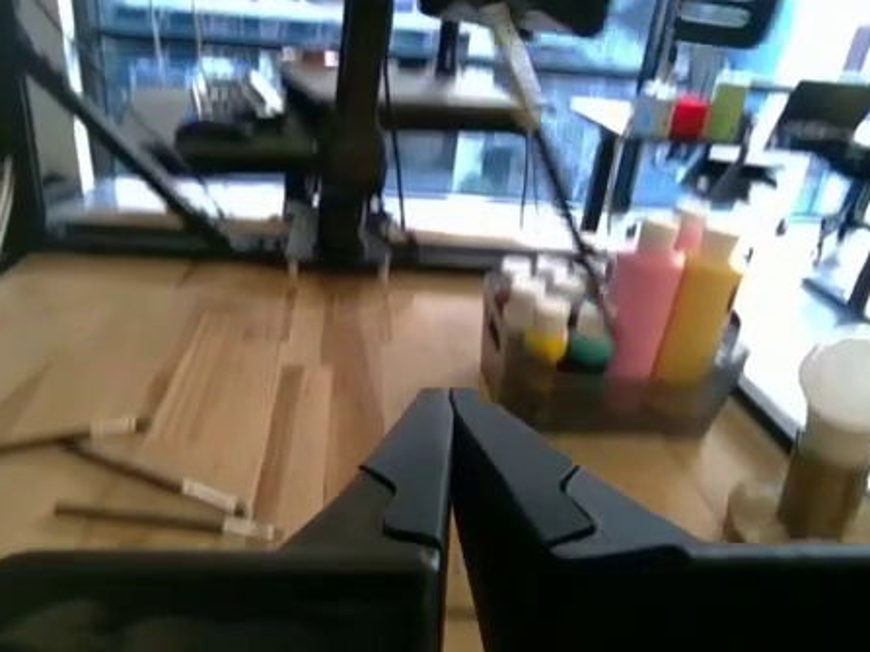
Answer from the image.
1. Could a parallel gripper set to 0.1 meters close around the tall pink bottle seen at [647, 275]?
Yes.
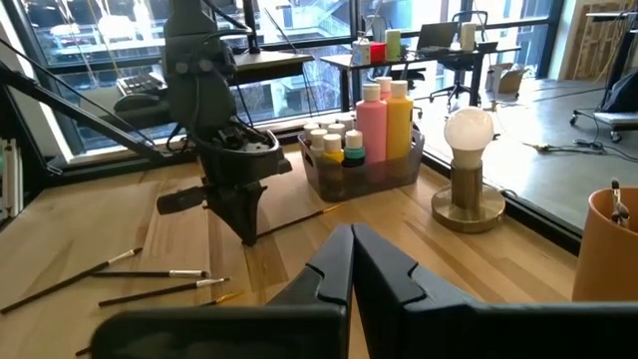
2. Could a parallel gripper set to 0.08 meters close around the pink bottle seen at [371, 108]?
Yes.
